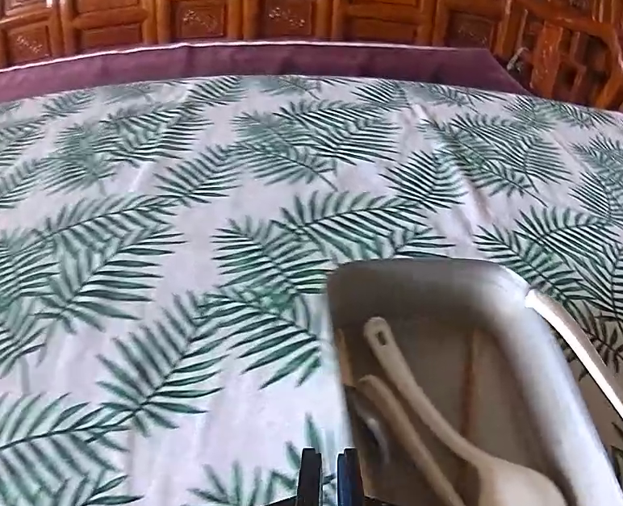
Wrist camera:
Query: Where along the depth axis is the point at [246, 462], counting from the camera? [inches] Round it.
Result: I'd say 9 inches.
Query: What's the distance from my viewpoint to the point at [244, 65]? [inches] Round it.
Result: Around 40 inches.
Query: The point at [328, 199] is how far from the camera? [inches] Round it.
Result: Somewhere near 17 inches.
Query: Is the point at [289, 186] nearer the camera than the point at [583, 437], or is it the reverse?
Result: The point at [583, 437] is closer.
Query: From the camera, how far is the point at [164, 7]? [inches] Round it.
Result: I'd estimate 45 inches.
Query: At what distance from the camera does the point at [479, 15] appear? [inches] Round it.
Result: Depth: 47 inches.
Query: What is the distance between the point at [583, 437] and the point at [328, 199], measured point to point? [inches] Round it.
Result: That's roughly 11 inches.
